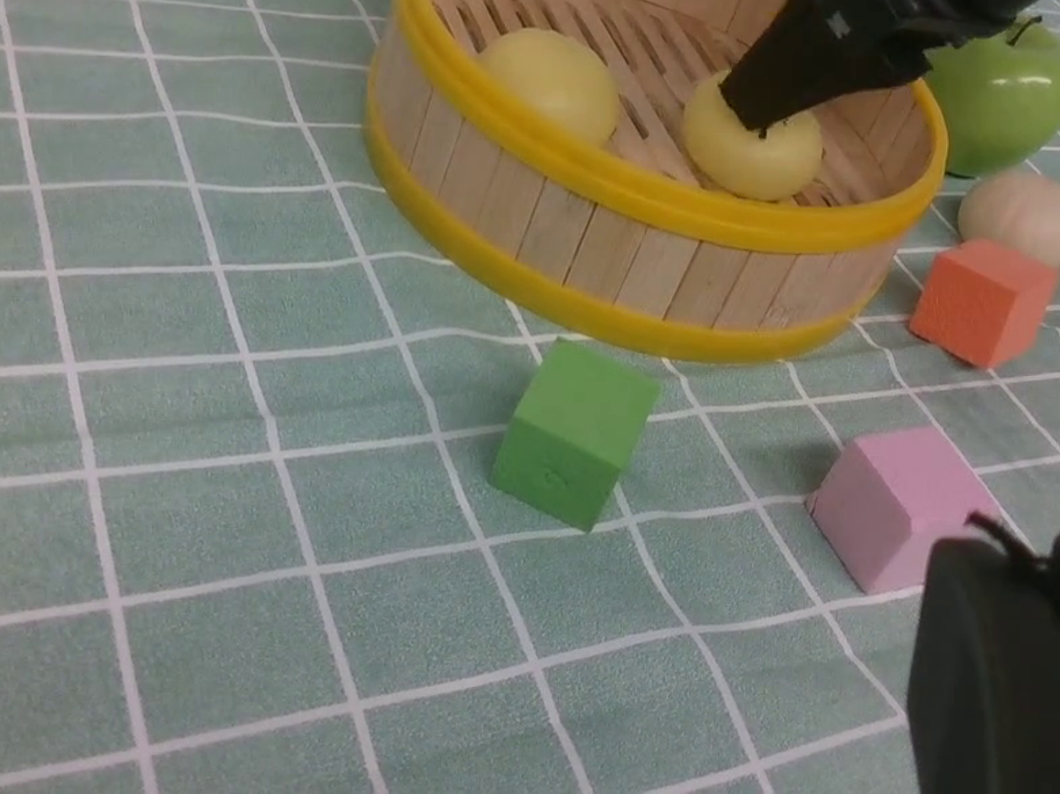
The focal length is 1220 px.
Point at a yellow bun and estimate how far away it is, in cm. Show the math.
Pixel: (762, 167)
Edges: (684, 110), (815, 175)
Span in pixels = sqrt((815 - 684)**2 + (175 - 110)**2) = 146 px
Actual span ~ 5.7 cm
Distance from the camera = focal length * actual span / span in pixels = 1220 * 5.7 / 146 = 47.6 cm
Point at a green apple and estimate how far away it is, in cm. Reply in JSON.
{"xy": [1003, 76], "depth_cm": 53.9}
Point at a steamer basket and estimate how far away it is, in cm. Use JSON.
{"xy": [688, 273], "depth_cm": 39.9}
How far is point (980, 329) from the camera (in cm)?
46.4
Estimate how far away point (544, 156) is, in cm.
38.2
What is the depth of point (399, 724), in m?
0.289
